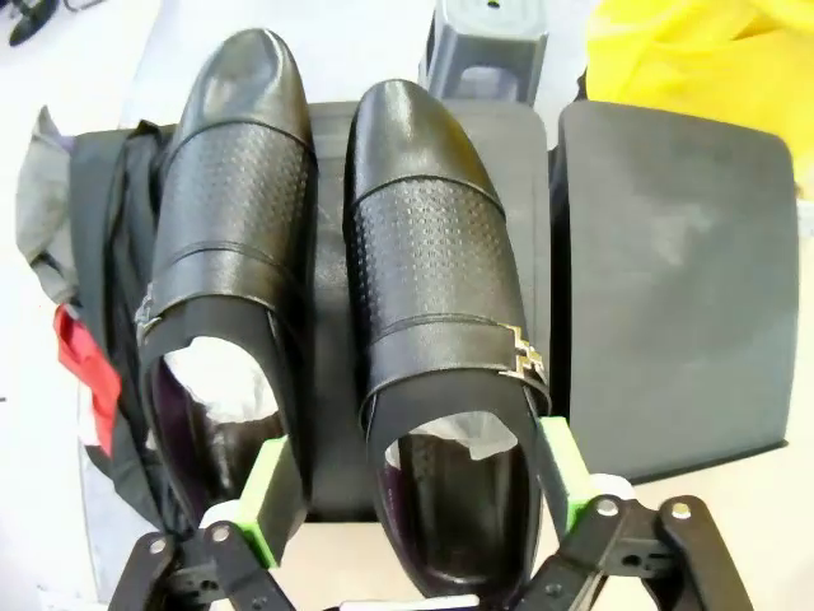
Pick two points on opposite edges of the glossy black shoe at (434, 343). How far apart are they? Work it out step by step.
Real size ≈ 6.9 cm
Edges: (359, 350), (522, 335)
Size in pixels = √((522 - 359)² + (350 - 335)²) = 164 px
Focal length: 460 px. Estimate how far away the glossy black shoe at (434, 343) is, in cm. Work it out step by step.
Depth = focal length · real size / size in pixels = 460 · 6.9 / 164 = 19.4 cm
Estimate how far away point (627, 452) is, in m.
0.279
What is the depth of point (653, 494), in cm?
33.4
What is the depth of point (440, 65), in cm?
106.5
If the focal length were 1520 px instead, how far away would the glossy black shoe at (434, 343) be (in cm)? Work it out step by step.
Depth = focal length · real size / size in pixels = 1520 · 6.9 / 164 = 64.0 cm
